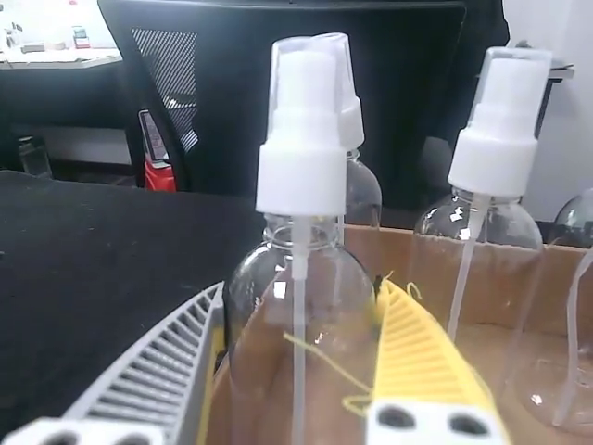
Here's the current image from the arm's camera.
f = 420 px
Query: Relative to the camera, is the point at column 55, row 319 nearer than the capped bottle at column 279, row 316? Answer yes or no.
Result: no
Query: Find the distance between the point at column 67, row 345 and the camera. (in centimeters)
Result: 22.2 centimeters
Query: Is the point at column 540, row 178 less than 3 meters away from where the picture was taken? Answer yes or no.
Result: yes
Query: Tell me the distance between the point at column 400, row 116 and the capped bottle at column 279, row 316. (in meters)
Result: 0.432 meters
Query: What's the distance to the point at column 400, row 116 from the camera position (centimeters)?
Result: 49.4 centimeters
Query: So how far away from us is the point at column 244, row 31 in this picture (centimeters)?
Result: 48.1 centimeters
